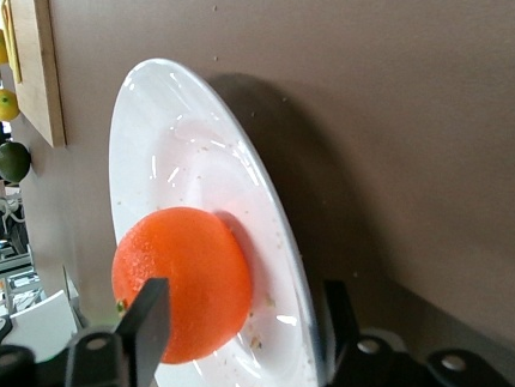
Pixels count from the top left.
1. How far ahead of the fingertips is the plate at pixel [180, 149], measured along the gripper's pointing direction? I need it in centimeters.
11.0 cm
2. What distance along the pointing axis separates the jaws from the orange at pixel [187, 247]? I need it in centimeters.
5.1 cm
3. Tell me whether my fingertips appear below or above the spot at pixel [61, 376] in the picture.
above
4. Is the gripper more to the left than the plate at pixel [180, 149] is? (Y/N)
N
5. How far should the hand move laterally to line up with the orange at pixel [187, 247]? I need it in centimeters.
3.0 cm left
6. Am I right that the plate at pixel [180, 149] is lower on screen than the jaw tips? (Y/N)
N
